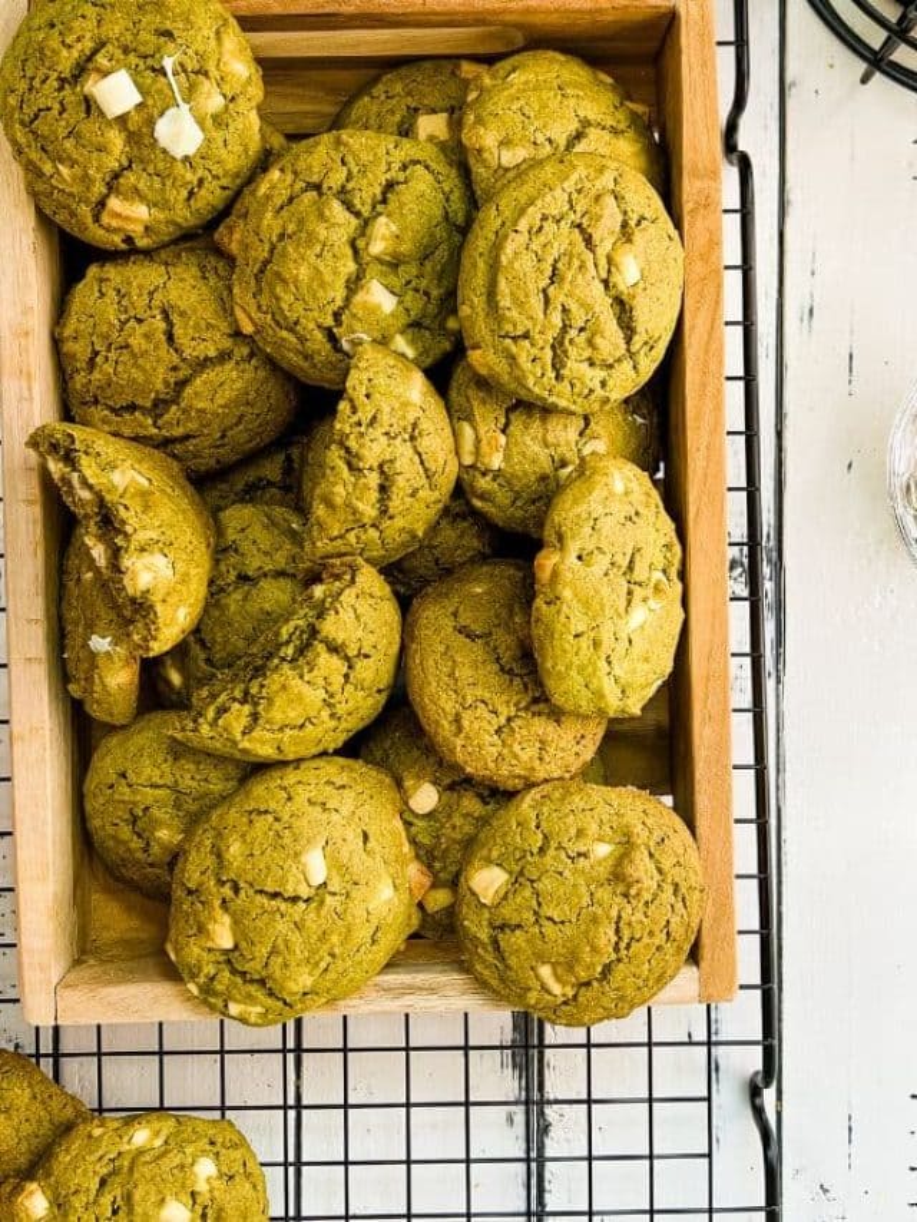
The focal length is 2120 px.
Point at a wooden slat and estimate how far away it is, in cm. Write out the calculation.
Position in the image: (389, 992)
Endpoints: (58, 996), (698, 983)
Apparent size = √((698 − 58)² + (996 − 983)²) = 640 px
Physical size ≈ 17.7 cm
Depth = focal length × physical size / apparent size = 2120 × 17.7 / 640 = 58.6 cm
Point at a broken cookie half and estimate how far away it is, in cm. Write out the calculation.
Position in the image: (133, 527)
Endpoints: (76, 424), (188, 631)
Apparent size = √((188 − 76)² + (631 − 424)²) = 235 px
Physical size ≈ 6.1 cm
Depth = focal length × physical size / apparent size = 2120 × 6.1 / 235 = 55.0 cm
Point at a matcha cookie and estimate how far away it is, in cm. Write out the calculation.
Position in the image: (294, 891)
Endpoints: (211, 1006), (380, 771)
Apparent size = √((380 − 211)² + (1006 − 771)²) = 289 px
Physical size ≈ 7.7 cm
Depth = focal length × physical size / apparent size = 2120 × 7.7 / 289 = 56.5 cm
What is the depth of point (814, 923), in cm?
70.4
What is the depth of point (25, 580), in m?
0.585
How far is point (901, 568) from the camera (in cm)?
70.4
